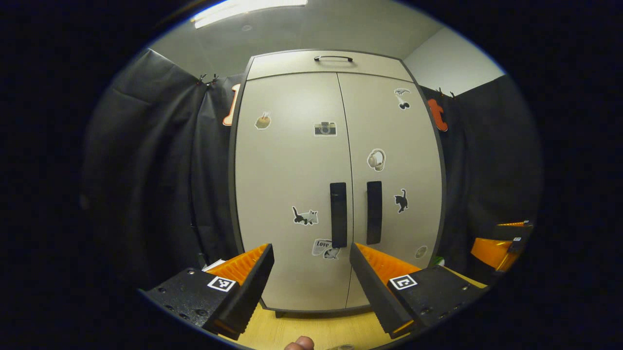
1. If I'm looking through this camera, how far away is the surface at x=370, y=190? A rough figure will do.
Roughly 28 centimetres from the viewpoint.
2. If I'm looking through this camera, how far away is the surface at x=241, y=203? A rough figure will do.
Roughly 29 centimetres from the viewpoint.
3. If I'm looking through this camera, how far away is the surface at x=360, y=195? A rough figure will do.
Roughly 30 centimetres from the viewpoint.
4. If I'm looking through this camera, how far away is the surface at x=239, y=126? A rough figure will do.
Roughly 30 centimetres from the viewpoint.
